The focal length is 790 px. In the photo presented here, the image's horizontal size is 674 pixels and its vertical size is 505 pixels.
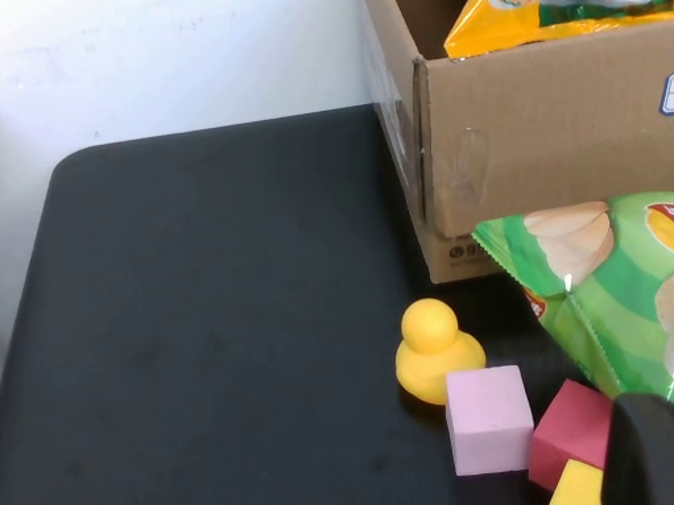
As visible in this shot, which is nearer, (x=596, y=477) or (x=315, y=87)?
(x=596, y=477)

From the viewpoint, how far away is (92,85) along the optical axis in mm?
616

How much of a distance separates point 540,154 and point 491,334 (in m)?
0.106

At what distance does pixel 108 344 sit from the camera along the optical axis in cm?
48.5

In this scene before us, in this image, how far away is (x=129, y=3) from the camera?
578 millimetres

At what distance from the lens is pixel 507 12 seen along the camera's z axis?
0.390m

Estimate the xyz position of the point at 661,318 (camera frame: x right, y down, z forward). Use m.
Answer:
(0.142, 0.029, 0.349)

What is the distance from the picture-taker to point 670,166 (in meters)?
0.454

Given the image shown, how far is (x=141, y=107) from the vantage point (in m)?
0.634

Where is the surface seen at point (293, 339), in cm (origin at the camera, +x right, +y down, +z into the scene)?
(-2.6, 5.2, 47.2)

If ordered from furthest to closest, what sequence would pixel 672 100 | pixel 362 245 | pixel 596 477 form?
pixel 362 245
pixel 672 100
pixel 596 477

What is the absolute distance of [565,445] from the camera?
1.160 ft

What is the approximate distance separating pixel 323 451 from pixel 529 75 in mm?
218

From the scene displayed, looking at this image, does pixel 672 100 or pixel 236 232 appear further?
pixel 236 232

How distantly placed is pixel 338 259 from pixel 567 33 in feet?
0.667

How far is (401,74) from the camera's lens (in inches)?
17.58

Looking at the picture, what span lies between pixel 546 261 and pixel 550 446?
0.088 m

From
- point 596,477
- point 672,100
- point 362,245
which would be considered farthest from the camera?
point 362,245

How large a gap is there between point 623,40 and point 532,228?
102mm

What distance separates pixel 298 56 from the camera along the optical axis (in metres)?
0.620

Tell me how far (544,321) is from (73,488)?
0.823 feet

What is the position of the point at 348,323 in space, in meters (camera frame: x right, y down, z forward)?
(0.007, 0.043, 0.476)
